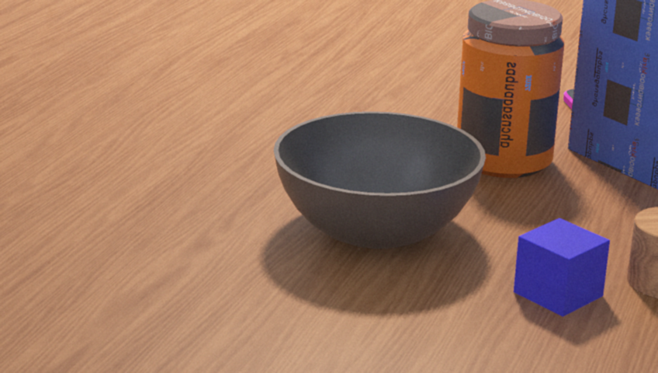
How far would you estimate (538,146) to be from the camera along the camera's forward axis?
0.936 meters

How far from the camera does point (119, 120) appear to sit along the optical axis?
1.033 metres

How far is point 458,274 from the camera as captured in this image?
32.03 inches

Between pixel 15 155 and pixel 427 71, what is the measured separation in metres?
0.374

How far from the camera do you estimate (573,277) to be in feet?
2.501

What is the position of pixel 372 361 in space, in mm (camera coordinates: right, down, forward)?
(24, 96, 721)

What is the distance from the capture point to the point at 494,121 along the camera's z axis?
0.925 meters

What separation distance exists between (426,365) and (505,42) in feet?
0.911

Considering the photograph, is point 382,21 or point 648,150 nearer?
point 648,150

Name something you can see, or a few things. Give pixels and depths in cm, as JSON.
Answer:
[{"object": "jar", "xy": [511, 84], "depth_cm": 91.1}]

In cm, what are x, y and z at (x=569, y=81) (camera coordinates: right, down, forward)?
(20.8, -9.0, 113.2)

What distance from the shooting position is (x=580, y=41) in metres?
0.959

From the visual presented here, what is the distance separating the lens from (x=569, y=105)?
1074 mm

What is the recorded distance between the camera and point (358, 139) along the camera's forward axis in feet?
2.978

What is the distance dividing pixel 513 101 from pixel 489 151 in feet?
0.138

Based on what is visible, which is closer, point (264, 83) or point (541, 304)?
point (541, 304)

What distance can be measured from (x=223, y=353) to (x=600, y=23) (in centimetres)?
39.1

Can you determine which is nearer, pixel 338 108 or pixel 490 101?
pixel 490 101
